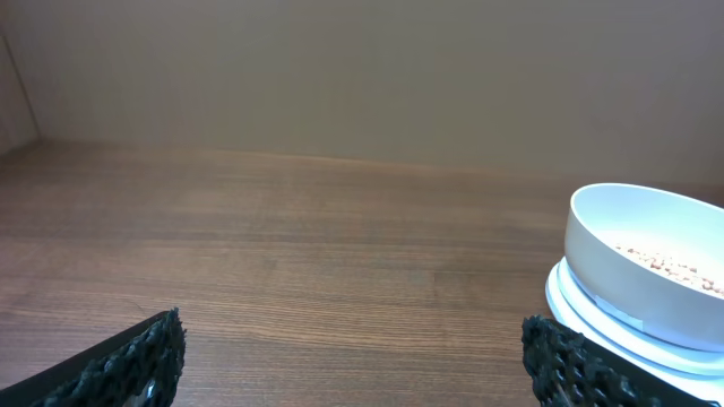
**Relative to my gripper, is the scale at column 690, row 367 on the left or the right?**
Right, I think.

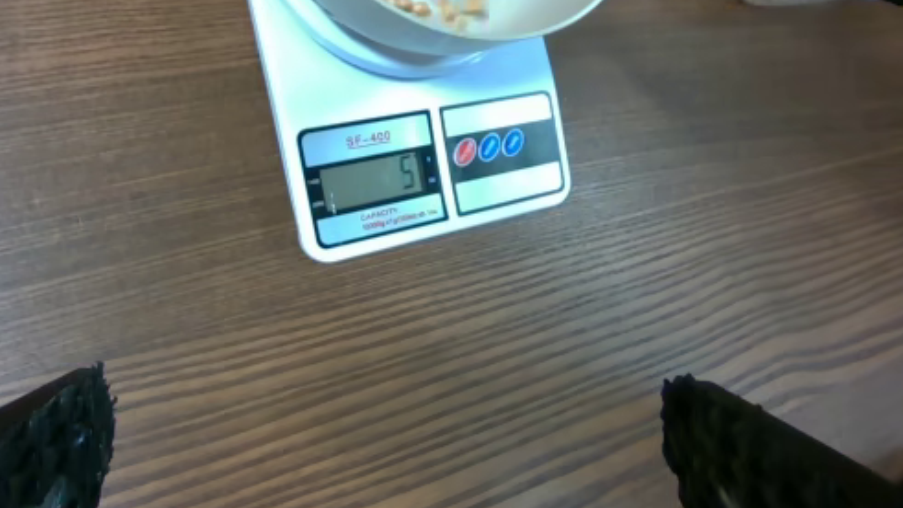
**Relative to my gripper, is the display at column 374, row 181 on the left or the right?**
Left, I think.

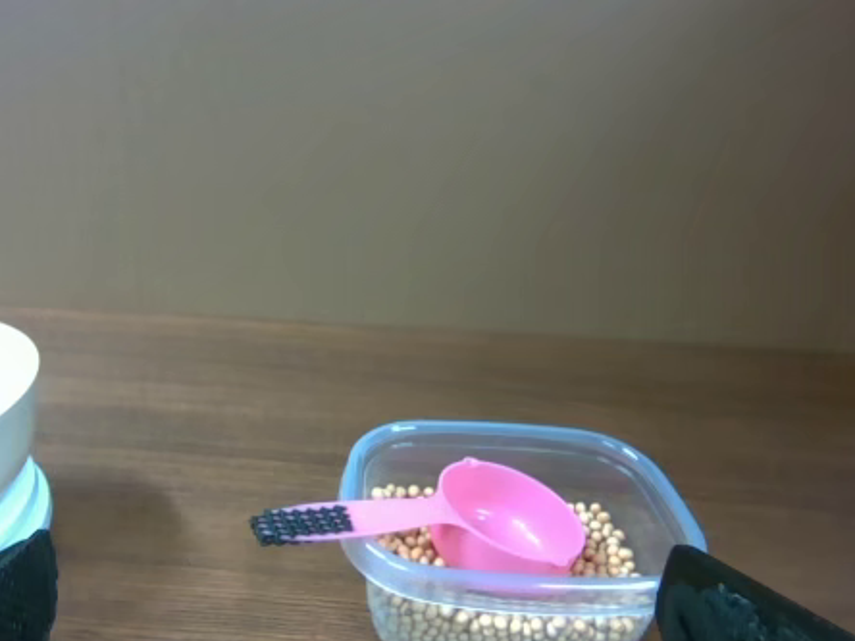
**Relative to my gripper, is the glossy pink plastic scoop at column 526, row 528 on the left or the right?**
Right, I think.

